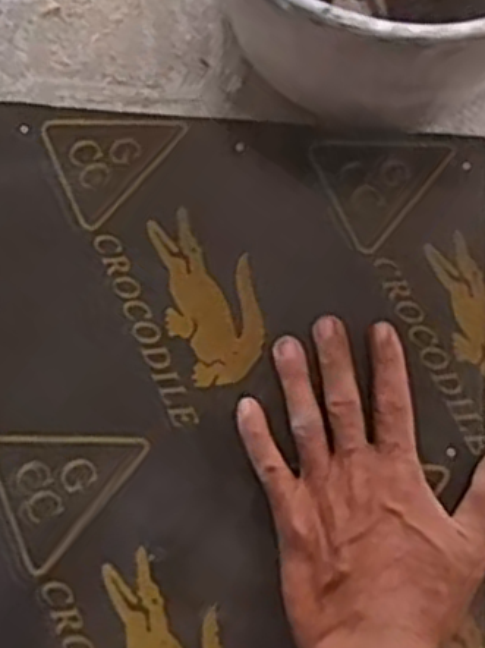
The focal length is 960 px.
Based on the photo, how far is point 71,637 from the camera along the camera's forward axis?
1.801ft

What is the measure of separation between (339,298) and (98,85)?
9.76 inches

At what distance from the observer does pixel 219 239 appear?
0.587 m

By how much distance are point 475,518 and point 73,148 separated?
322 mm

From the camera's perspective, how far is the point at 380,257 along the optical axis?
1.922ft

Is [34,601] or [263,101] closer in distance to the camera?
[34,601]

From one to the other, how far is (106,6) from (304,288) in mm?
282

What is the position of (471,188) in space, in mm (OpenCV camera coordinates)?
(143, -85, 591)

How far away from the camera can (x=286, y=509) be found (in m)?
0.543

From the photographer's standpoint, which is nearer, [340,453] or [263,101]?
[340,453]

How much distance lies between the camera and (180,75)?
0.681m

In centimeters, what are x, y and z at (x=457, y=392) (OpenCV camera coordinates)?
(12.6, 3.8, 57.0)

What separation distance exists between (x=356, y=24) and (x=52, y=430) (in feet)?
0.944

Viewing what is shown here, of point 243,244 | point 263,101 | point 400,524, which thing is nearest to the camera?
point 400,524

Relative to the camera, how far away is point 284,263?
0.585 meters

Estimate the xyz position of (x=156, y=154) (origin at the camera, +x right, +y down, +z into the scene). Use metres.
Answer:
(-0.055, -0.106, 0.595)

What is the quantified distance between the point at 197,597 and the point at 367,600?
3.88 inches

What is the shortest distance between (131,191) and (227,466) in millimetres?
175

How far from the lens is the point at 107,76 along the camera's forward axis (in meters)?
0.684

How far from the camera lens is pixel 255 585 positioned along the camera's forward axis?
1.831 ft

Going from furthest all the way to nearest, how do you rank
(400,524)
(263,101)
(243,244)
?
(263,101) > (243,244) > (400,524)

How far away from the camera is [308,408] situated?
55.5cm
